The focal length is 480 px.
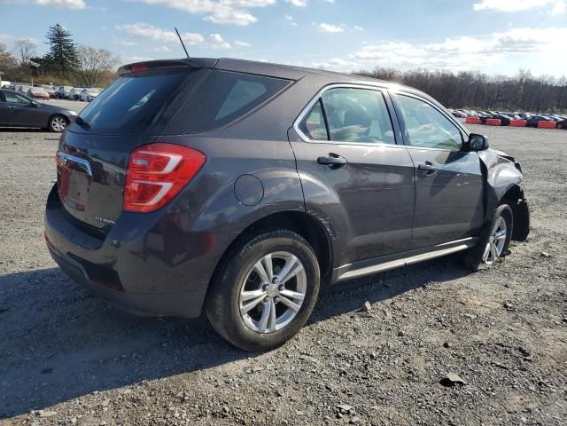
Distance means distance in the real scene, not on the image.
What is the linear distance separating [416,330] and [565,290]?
191 cm

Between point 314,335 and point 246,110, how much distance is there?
1.66m

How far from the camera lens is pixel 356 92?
3723mm

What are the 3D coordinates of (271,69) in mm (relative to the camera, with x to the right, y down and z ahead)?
(-81, -974, 3242)

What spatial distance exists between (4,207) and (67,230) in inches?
162

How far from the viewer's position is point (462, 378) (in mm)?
2998

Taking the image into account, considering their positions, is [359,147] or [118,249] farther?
[359,147]

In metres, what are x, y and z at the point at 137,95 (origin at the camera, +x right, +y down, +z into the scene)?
(-0.95, -0.76, 3.10)

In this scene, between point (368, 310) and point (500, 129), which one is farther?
point (500, 129)

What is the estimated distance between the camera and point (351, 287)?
434cm

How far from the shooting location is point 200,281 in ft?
9.19

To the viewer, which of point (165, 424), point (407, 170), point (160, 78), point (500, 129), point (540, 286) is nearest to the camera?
point (165, 424)

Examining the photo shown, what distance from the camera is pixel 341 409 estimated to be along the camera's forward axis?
2.64 m

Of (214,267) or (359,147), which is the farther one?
(359,147)

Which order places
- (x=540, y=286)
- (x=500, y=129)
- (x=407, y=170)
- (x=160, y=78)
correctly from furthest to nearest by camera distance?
(x=500, y=129), (x=540, y=286), (x=407, y=170), (x=160, y=78)

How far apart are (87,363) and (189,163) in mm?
1414

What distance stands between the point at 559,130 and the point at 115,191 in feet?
162

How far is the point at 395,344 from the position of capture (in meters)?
3.38

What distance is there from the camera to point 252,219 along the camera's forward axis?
2.87 meters

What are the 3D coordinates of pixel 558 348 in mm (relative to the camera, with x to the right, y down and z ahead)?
(1995, 980, 3455)

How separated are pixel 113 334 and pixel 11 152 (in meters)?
10.1

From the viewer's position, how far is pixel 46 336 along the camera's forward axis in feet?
10.6

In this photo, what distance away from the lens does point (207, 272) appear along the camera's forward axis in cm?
280
